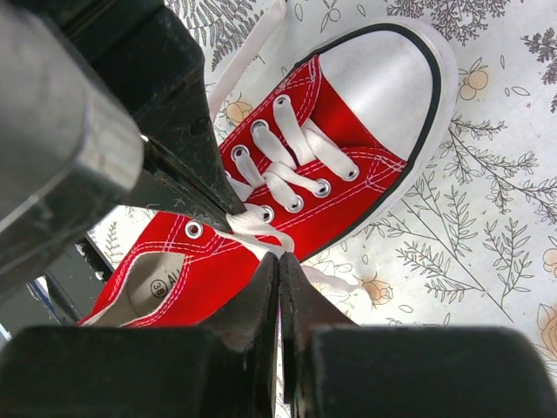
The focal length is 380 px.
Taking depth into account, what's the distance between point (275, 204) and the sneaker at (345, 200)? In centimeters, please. 3.6
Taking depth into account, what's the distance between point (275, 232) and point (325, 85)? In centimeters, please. 7.5
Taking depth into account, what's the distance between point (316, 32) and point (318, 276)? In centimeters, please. 14.8
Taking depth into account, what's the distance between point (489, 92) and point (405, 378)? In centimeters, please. 21.1
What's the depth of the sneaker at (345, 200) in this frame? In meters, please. 0.192
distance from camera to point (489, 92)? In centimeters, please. 19.9
